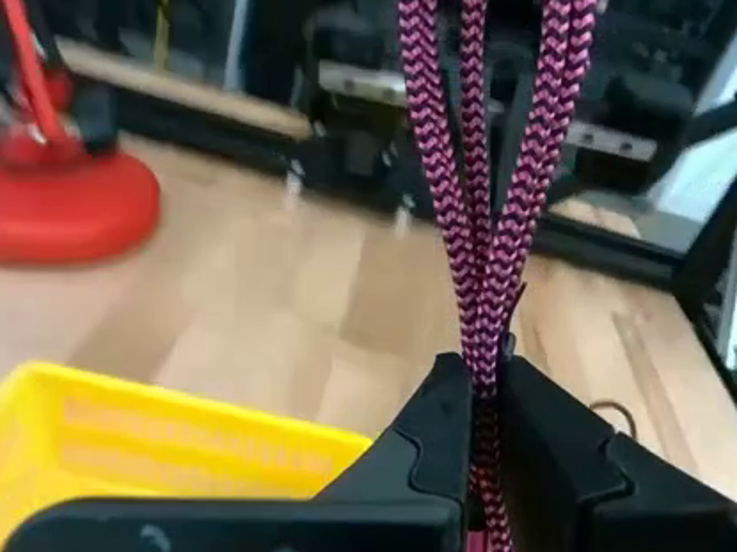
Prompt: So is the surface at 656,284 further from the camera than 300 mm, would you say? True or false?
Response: true

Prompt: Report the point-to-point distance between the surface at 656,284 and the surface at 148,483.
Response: 519 mm

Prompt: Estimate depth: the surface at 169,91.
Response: 656 mm

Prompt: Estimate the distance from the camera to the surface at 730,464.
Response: 388 mm

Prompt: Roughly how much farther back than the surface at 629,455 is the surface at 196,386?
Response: 268 mm

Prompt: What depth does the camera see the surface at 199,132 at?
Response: 567 mm

